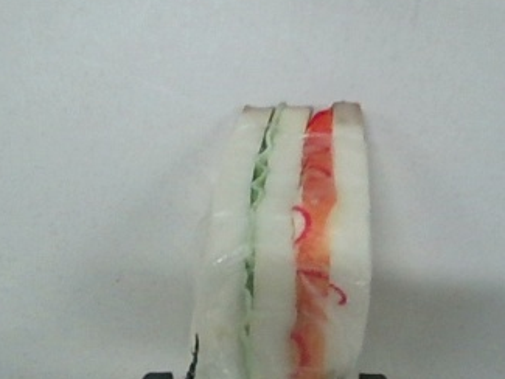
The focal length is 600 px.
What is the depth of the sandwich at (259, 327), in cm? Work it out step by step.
Physical size ~ 4.8 cm
Edge pixels: (192, 319), (362, 341)
Size in pixels = sqrt((362 - 192)**2 + (341 - 319)**2) = 171 px
Distance = focal length * physical size / size in pixels = 600 * 4.8 / 171 = 16.8 cm
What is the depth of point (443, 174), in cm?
23.4
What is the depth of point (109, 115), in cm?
22.7
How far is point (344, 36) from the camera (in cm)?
22.9
